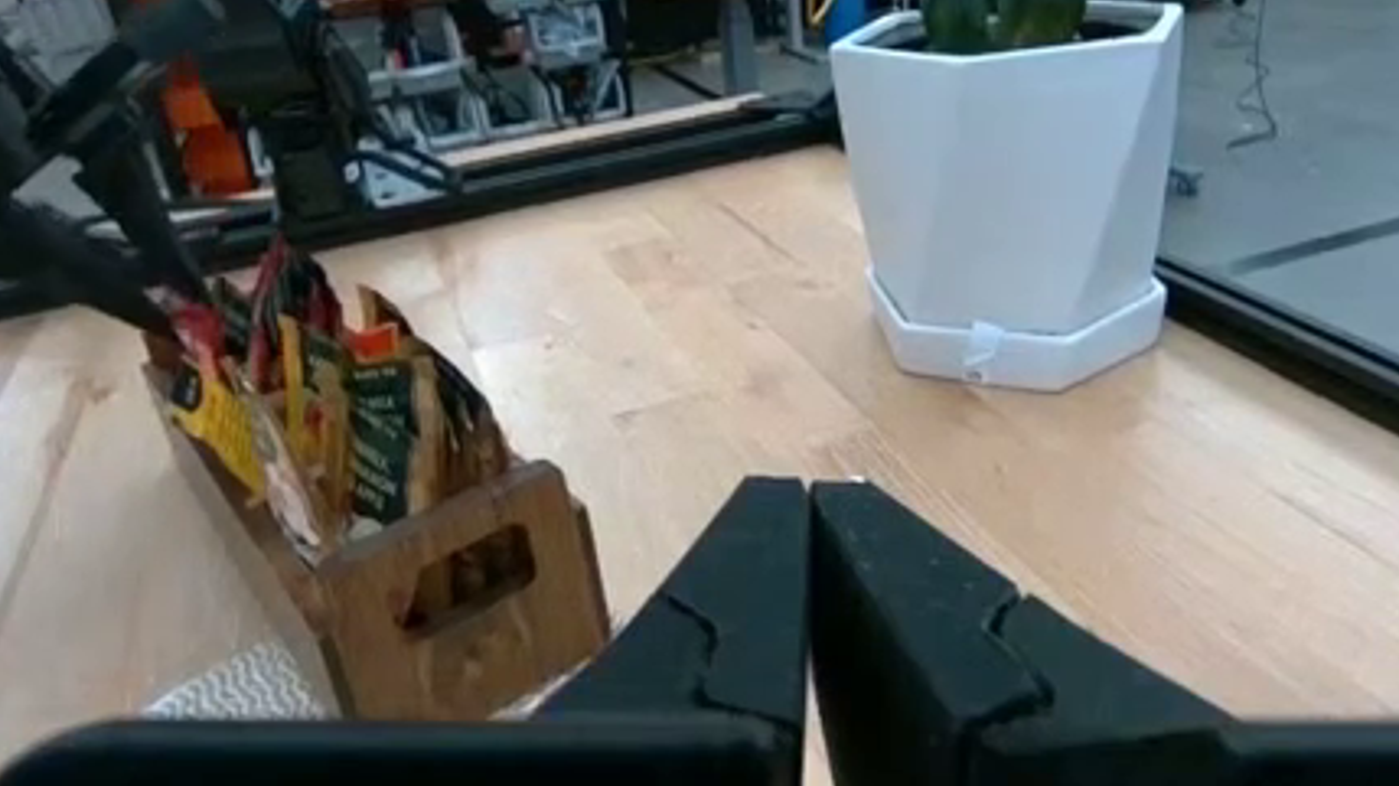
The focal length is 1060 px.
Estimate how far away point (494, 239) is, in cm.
68.0
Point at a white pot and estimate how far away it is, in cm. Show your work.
Location: (1009, 148)
Edges: (858, 208), (1167, 189)
Size in the image = √((1167 - 858)² + (208 - 189)²) = 310 px
Real size ≈ 12.6 cm
Distance from the camera = focal length · real size / size in the image = 1060 · 12.6 / 310 = 43.1 cm
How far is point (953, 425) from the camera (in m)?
0.428
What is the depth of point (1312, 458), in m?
0.383
